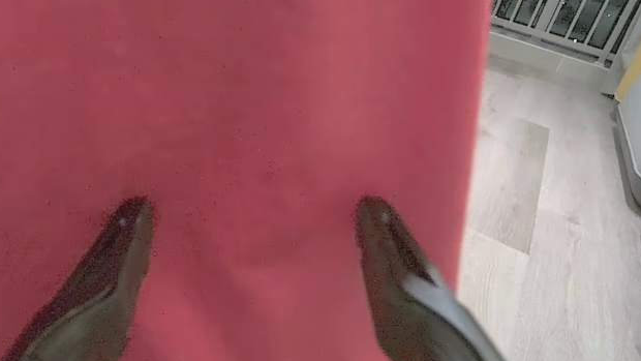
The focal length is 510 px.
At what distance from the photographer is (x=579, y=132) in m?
2.497

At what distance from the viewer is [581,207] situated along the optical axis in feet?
5.660

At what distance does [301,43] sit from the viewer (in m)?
0.118

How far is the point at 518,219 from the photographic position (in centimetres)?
151.9

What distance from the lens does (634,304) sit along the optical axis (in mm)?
1302

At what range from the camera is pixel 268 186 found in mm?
122

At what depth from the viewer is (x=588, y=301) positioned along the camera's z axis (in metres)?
1.257

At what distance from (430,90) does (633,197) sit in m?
2.004

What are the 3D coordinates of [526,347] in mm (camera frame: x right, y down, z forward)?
(374, 303, 1044)

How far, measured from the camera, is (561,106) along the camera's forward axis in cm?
286.3

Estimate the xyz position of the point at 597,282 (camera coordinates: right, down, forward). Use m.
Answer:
(0.642, 0.236, 1.337)

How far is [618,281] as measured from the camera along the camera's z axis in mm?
1378

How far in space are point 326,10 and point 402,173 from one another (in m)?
0.044

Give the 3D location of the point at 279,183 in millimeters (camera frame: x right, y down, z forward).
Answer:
(-10, 1, 123)
